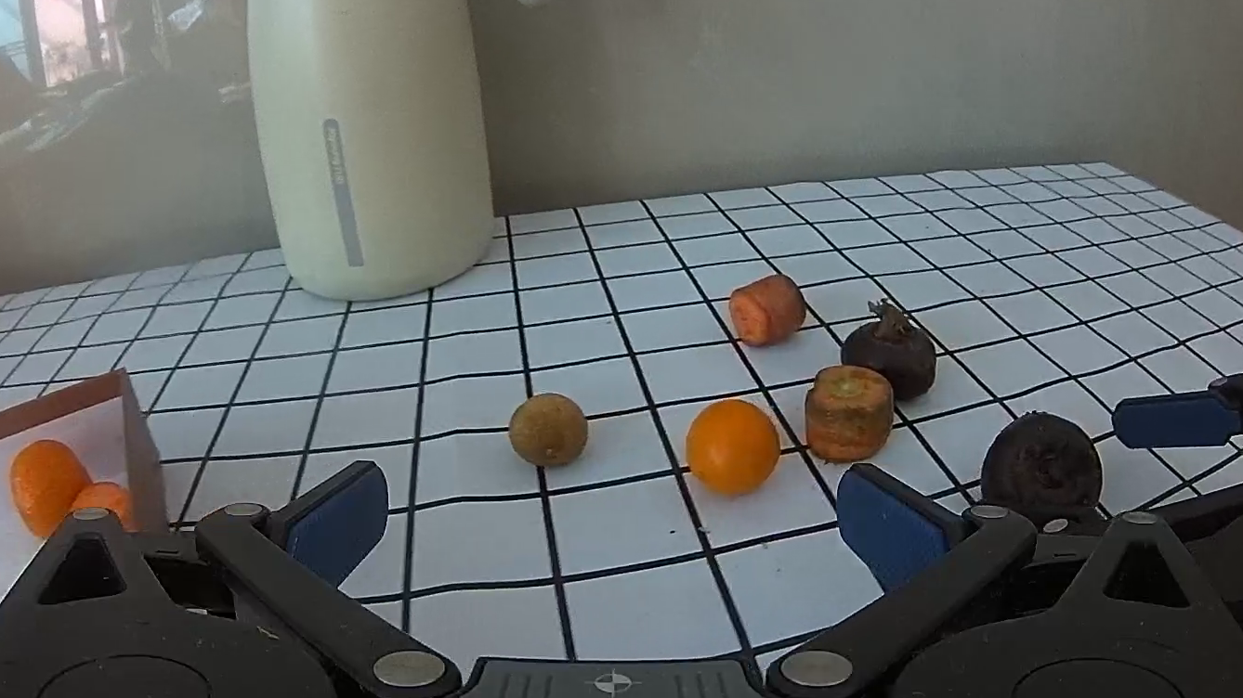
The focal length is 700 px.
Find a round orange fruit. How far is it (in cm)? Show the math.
Position in the image: (730, 441)
Edge pixels: (696, 418), (769, 475)
Size in the image = √((769 − 696)² + (475 − 418)²) = 93 px
Actual size ≈ 3.1 cm
Distance from the camera = focal length × actual size / size in the image = 700 × 3.1 / 93 = 23.3 cm
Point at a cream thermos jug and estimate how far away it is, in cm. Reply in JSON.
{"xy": [359, 18], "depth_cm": 30.8}
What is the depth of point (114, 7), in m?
0.383
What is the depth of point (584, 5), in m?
0.453
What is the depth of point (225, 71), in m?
0.423
